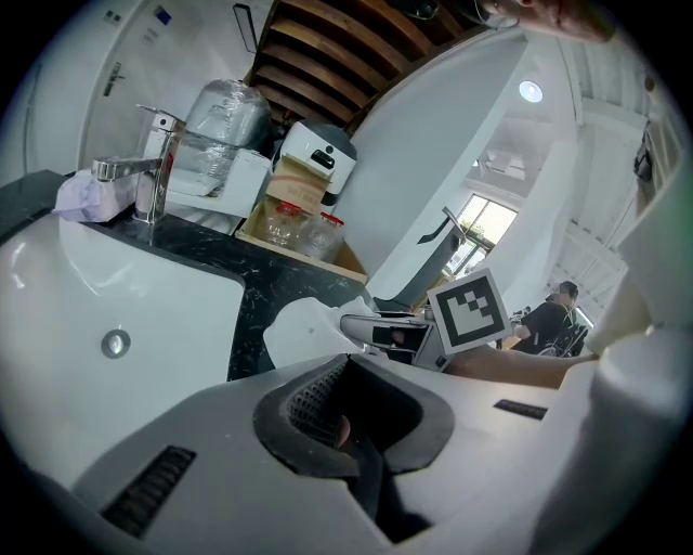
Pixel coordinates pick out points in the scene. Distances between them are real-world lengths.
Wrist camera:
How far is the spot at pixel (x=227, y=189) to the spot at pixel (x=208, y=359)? Approximately 90.8 centimeters
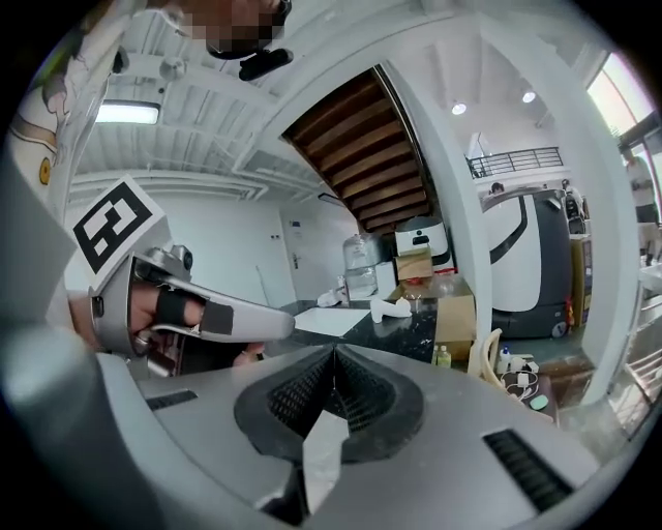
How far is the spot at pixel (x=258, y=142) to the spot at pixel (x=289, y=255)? Approximately 209.6 centimeters
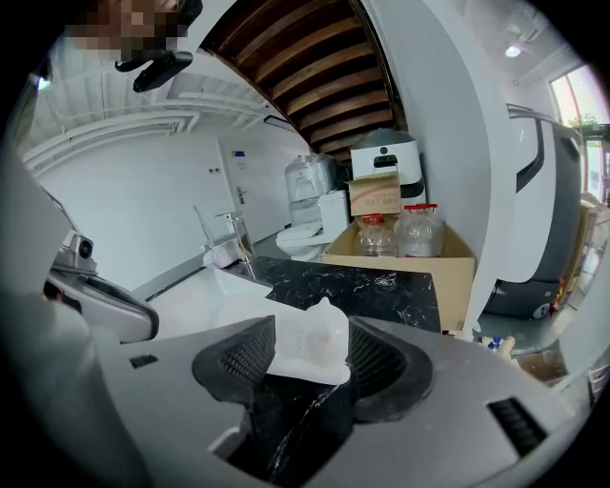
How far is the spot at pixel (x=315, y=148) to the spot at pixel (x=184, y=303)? Approximately 252.1 centimeters
